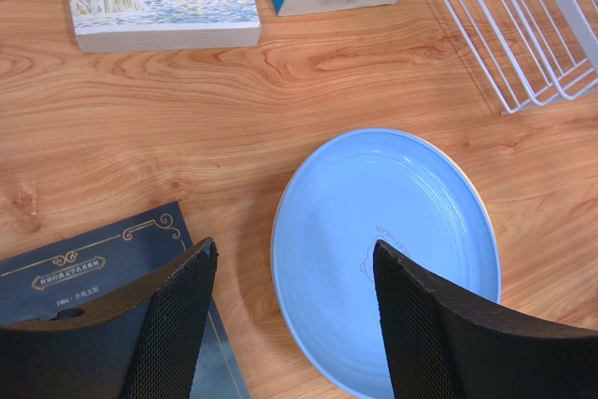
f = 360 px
As viewed by the camera, the light blue plate located at column 377, row 187 sits, relative to the gripper fingers, on the right.
Taking the light blue plate located at column 377, row 187 as reference, the dark book located at column 50, row 279 appears on the left side in the photo.
Along the image's vertical axis, the dark book located at column 50, row 279 is displaced from the light blue plate located at column 377, row 187 in this direction: down.
